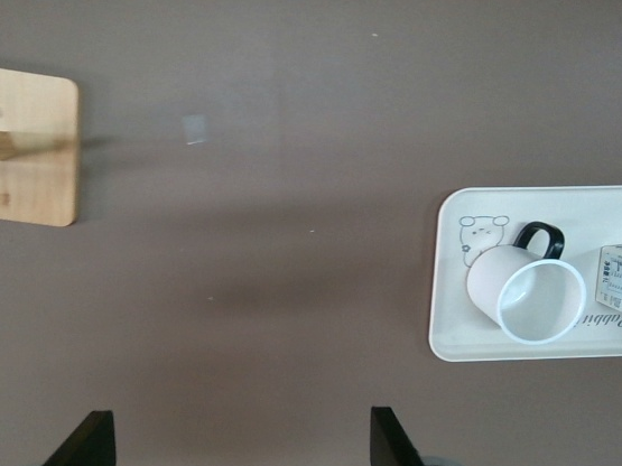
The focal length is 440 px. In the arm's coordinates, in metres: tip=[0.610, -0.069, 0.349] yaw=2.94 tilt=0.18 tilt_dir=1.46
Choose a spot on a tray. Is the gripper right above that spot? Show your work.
Tray: pixel (448, 318)
Going straight down, the gripper lands at: (258, 226)
Error right in the image ≈ 0.236 m
Error up in the image ≈ -0.122 m
Image right, in the arm's axes = (cos(yaw), sin(yaw)) = (cos(2.94), sin(2.94)) = (-0.980, 0.200)
Image up, in the arm's axes = (-sin(yaw), cos(yaw)) = (-0.200, -0.980)
Move = error right × image right + error up × image up = 0.236 × (-0.980, 0.200) + (-0.122) × (-0.200, -0.980) = (-0.207, 0.167) m
Target = tip + move = (0.610, -0.069) + (-0.207, 0.167) = (0.403, 0.098) m
Distance to move = √((-0.207)² + 0.167²) = 0.266 m
Lined up (within 0.02 m)? 0.266 ≥ 0.02, so no
